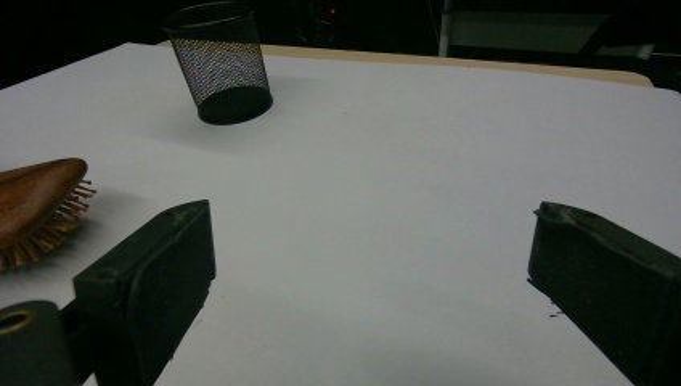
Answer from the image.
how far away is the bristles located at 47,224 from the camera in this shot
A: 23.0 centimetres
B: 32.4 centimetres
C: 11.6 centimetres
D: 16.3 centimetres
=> A: 23.0 centimetres
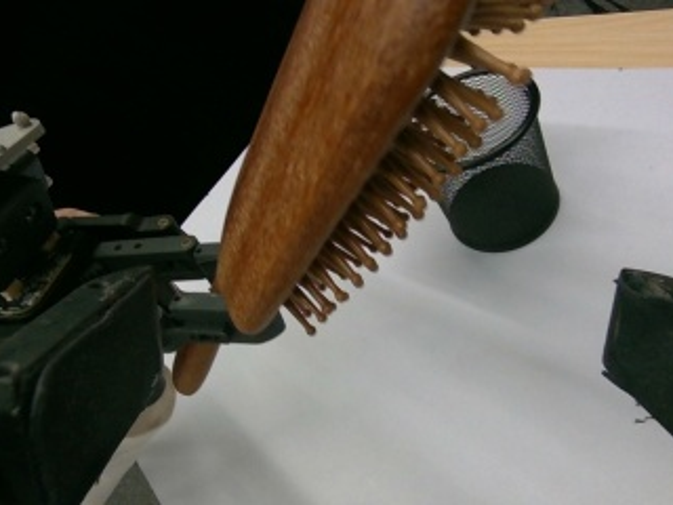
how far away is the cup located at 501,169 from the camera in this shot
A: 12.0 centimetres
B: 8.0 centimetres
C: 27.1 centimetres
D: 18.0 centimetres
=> C: 27.1 centimetres
